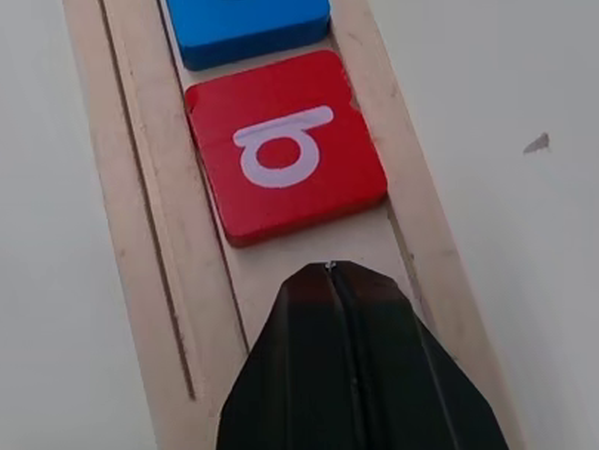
<question>Estimate the true distance between the spot at (305, 277) and the spot at (283, 280). Tell me briefly.</question>
<answer>The distance is about 0.9cm.</answer>
<question>Estimate the true distance between the spot at (567, 416) and the spot at (385, 255). Tell me briefly.</question>
<answer>The distance is about 4.6cm.</answer>
<question>Estimate the true distance between the spot at (524, 215) and the spot at (450, 138). Tell me briefly.</question>
<answer>The distance is about 2.1cm.</answer>
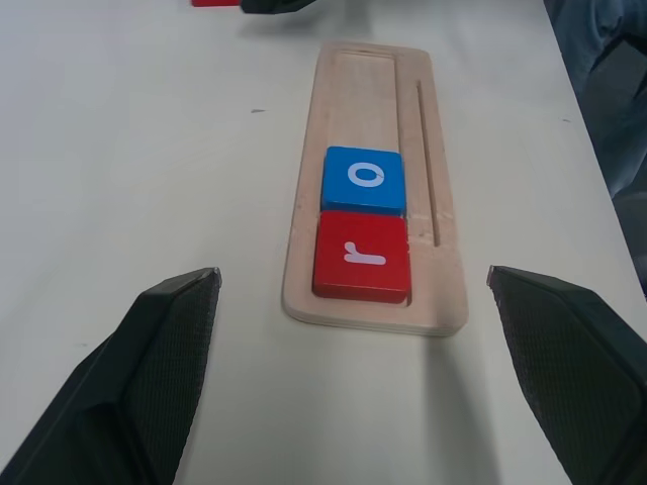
<question>Estimate the true distance between the spot at (384, 402) and the spot at (530, 71). Tell me briefly.</question>
<answer>The distance is about 20.6cm.</answer>
<question>Estimate the true distance between the spot at (414, 344) and the spot at (435, 324). Tell me briefly.</question>
<answer>The distance is about 0.9cm.</answer>
<question>Estimate the true distance between the spot at (441, 386) and the spot at (385, 428). Tell me briefly.</question>
<answer>The distance is about 2.1cm.</answer>
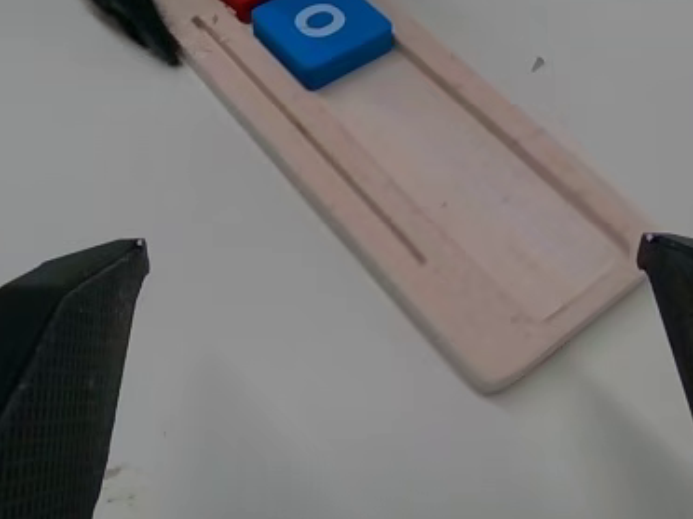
<question>Estimate the true distance between the spot at (84, 229) and the spot at (69, 313). Tell me briefly.</question>
<answer>The distance is about 12.7cm.</answer>
<question>Estimate the true distance between the spot at (569, 317) and the spot at (339, 64). Tell me briefly.</question>
<answer>The distance is about 9.7cm.</answer>
<question>Estimate the true distance between the spot at (295, 216) and the spot at (43, 410). Tell me briefly.</question>
<answer>The distance is about 13.2cm.</answer>
